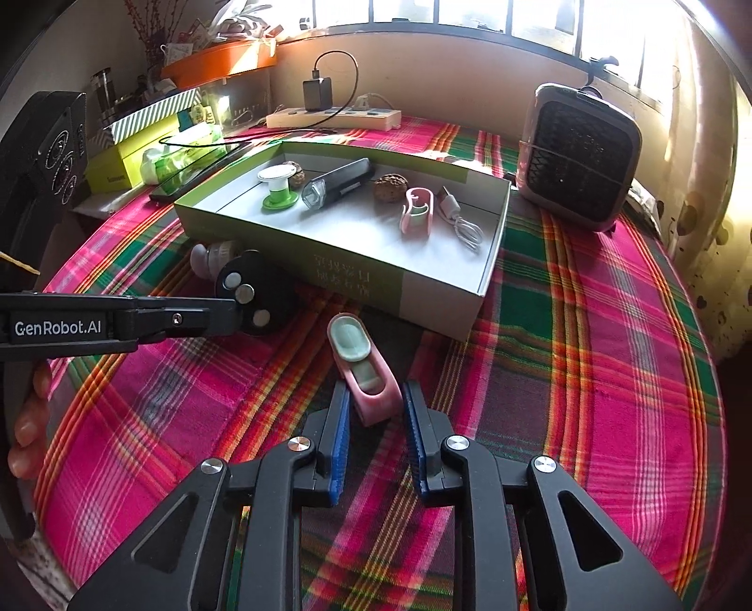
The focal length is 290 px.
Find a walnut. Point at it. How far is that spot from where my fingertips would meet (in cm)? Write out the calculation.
Where the fingertips would meet: pixel (376, 394), depth ~ 12.9 cm
Walnut: pixel (390, 187), depth ~ 21.4 cm
Forward = object depth - fingertip depth = 21.4 - 12.9 = 8.5 cm
Right of the fingertips ~ 1.2 cm
Down from the fingertips ~ -13.8 cm
Straight-line distance = sqrt(forward**2 + right**2 + down**2) = sqrt(8.5**2 + 1.2**2 + (-13.8)**2) = 16.3 cm
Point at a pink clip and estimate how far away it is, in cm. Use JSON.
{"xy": [419, 208], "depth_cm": 20.6}
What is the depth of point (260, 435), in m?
0.116
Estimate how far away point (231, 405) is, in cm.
12.4
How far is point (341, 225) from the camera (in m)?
0.212
